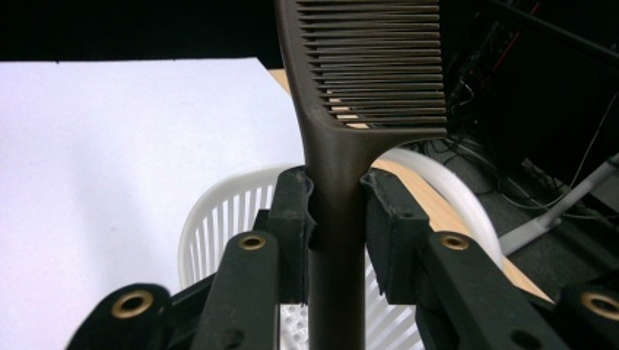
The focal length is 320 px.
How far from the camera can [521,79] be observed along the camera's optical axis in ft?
4.58

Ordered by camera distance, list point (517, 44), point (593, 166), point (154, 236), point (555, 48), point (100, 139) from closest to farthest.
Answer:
point (154, 236) → point (100, 139) → point (555, 48) → point (593, 166) → point (517, 44)

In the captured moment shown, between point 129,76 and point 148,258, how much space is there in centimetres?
25.1

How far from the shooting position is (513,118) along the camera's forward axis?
1.42 m

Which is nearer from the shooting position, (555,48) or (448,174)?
(448,174)

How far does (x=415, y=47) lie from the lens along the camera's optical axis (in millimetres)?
91

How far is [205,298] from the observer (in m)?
0.07

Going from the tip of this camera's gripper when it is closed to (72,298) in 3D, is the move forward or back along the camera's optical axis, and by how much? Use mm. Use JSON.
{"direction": "forward", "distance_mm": 76}

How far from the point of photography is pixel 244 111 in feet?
1.23

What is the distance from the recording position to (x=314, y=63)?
0.307 feet

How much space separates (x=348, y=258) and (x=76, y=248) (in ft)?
0.68

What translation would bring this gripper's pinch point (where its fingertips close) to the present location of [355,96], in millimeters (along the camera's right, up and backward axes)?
(5, 29, 20)

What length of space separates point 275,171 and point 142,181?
0.494ft

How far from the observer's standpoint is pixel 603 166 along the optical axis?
110.5cm

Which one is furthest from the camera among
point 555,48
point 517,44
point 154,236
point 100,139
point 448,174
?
point 517,44

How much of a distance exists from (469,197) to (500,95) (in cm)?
171.1

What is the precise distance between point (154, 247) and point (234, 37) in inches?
22.39

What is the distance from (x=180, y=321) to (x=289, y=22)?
0.273ft

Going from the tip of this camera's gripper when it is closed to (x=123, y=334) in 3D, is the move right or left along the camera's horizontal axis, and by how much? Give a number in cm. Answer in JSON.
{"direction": "left", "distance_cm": 3.8}

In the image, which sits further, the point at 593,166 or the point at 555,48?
the point at 593,166

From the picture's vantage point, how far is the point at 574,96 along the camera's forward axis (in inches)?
44.87

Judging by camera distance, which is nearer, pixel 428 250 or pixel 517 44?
pixel 428 250

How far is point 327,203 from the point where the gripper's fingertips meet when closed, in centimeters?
2.2

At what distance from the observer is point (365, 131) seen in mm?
89

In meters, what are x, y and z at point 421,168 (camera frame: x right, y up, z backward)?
(0.043, 0.002, -0.121)

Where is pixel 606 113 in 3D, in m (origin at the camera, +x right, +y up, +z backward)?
(1.147, 0.238, -1.216)

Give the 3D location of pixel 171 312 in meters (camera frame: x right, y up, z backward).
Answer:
(-0.026, -0.026, -0.060)
